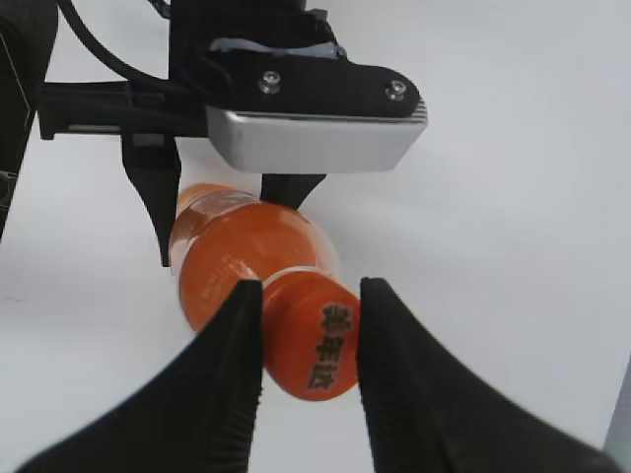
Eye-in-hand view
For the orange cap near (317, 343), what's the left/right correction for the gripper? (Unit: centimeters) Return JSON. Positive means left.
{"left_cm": -0.1}

